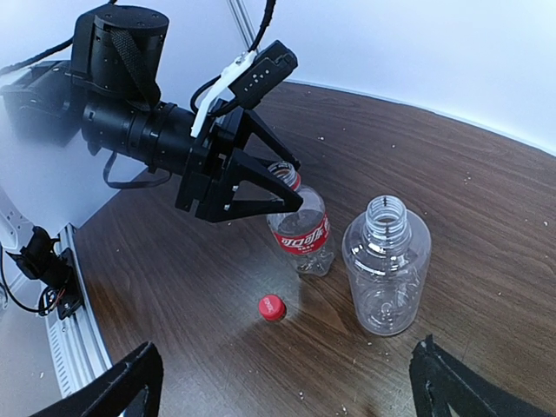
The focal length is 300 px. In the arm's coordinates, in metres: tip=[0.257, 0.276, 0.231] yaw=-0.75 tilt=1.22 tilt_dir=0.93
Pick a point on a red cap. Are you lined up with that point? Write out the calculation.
Red cap: at (271, 306)
Spot straight below the gripper: (351, 410)
Offset right in the image ≈ -0.078 m
Offset up in the image ≈ 0.128 m
Image right, in the arm's axes = (cos(yaw), sin(yaw)) = (cos(-0.75), sin(-0.75)) = (0.732, -0.682)
Image up, in the arm's axes = (-sin(yaw), cos(yaw)) = (0.682, 0.732)
Move = offset right * image right + offset up * image up = -0.078 * (0.732, -0.682) + 0.128 * (0.682, 0.732) = (0.030, 0.147) m
Goal = tip + move = (0.257, 0.276) + (0.030, 0.147) = (0.287, 0.423) m
Distance to move = sqrt(0.030^2 + 0.147^2) = 0.150 m
Lined up (within 0.02 m)? 0.150 >= 0.02, so no
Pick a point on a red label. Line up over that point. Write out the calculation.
Red label: at (301, 245)
Spot straight below the gripper: (351, 410)
Offset right in the image ≈ -0.022 m
Offset up in the image ≈ 0.156 m
Image right, in the arm's axes = (cos(yaw), sin(yaw)) = (cos(-0.75), sin(-0.75)) = (0.732, -0.682)
Image up, in the arm's axes = (-sin(yaw), cos(yaw)) = (0.682, 0.732)
Move = offset right * image right + offset up * image up = -0.022 * (0.732, -0.682) + 0.156 * (0.682, 0.732) = (0.090, 0.129) m
Goal = tip + move = (0.257, 0.276) + (0.090, 0.129) = (0.347, 0.405) m
Distance to move = sqrt(0.090^2 + 0.129^2) = 0.157 m
Lined up already (within 0.02 m)? 0.157 >= 0.02, so no
